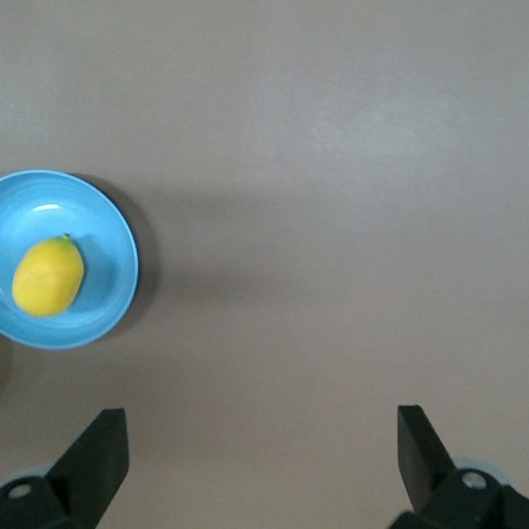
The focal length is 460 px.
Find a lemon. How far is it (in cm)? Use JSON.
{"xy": [49, 274], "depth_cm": 45.4}
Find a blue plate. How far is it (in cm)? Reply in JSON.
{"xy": [31, 207], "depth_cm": 49.7}
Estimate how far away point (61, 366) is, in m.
0.54
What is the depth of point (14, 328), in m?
0.51
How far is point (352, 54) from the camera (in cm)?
48.0
